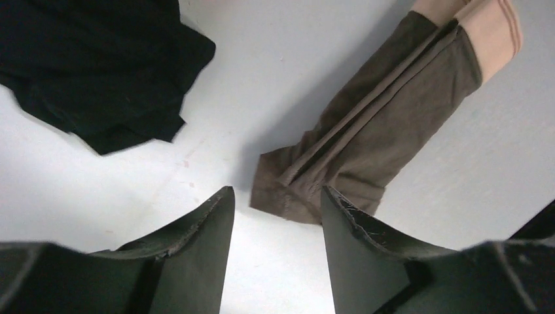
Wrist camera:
Point (175,86) is how far from the camera? Tell me briefly. The depth is 0.207 meters.
What's the depth to point (5,223)? Tell me briefly. The depth is 0.239 meters.
Now determine: point (281,46) or point (192,244), which is farther from the camera? Tell me briefly. The farther one is point (281,46).
Taking depth into account, what's the distance between point (177,63) and point (192,244)? Tell me briefly. Around 0.158 meters, point to point.
How much distance separates the camera from point (31,227)? Tell me briefly. Its depth is about 0.243 meters.
